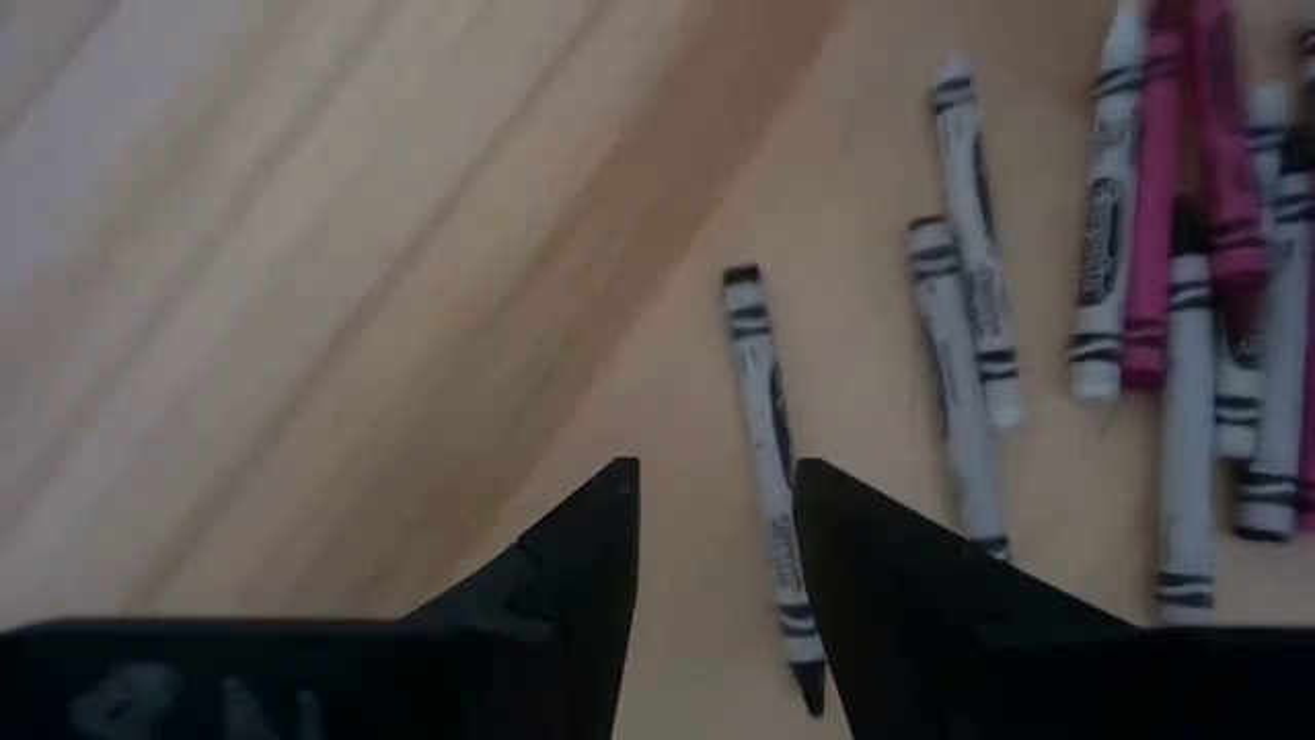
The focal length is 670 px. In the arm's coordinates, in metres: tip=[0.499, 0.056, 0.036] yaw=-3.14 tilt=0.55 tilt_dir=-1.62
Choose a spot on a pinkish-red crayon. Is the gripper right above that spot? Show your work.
Pinkish-red crayon: pixel (1240, 257)
Where the gripper would land: (708, 496)
Offset right in the image ~ 0.109 m
Offset up in the image ~ 0.047 m
Image right, in the arm's axes = (cos(yaw), sin(yaw)) = (cos(-3.14), sin(-3.14)) = (-1.000, -0.002)
Image up, in the arm's axes = (-sin(yaw), cos(yaw)) = (0.002, -1.000)
Move = offset right * image right + offset up * image up = 0.109 * (-1.000, -0.002) + 0.047 * (0.002, -1.000) = (-0.109, -0.047) m
New position = tip + move = (0.499, 0.056) + (-0.109, -0.047) = (0.390, 0.009) m
Length of the move = sqrt((-0.109)**2 + (-0.047)**2) = 0.119 m
Lined up (within 0.02 m)? 0.119 >= 0.02, so no
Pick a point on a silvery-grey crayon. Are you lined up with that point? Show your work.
Silvery-grey crayon: pixel (956, 112)
Where the gripper would land: (708, 496)
Offset right in the image ~ 0.056 m
Offset up in the image ~ 0.084 m
Image right, in the arm's axes = (cos(yaw), sin(yaw)) = (cos(-3.14), sin(-3.14)) = (-1.000, -0.002)
Image up, in the arm's axes = (-sin(yaw), cos(yaw)) = (0.002, -1.000)
Move = offset right * image right + offset up * image up = 0.056 * (-1.000, -0.002) + 0.084 * (0.002, -1.000) = (-0.056, -0.084) m
New position = tip + move = (0.499, 0.056) + (-0.056, -0.084) = (0.443, -0.028) m
Length of the move = sqrt((-0.056)**2 + (-0.084)**2) = 0.101 m
Lined up (within 0.02 m)? 0.101 >= 0.02, so no
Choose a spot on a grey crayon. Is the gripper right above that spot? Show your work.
Grey crayon: pixel (933, 253)
Where the gripper would land: (708, 496)
Offset right in the image ~ 0.049 m
Offset up in the image ~ 0.051 m
Image right, in the arm's axes = (cos(yaw), sin(yaw)) = (cos(-3.14), sin(-3.14)) = (-1.000, -0.002)
Image up, in the arm's axes = (-sin(yaw), cos(yaw)) = (0.002, -1.000)
Move = offset right * image right + offset up * image up = 0.049 * (-1.000, -0.002) + 0.051 * (0.002, -1.000) = (-0.049, -0.051) m
New position = tip + move = (0.499, 0.056) + (-0.049, -0.051) = (0.450, 0.005) m
Length of the move = sqrt((-0.049)**2 + (-0.051)**2) = 0.071 m
Lined up (within 0.02 m)? 0.071 >= 0.02, so no
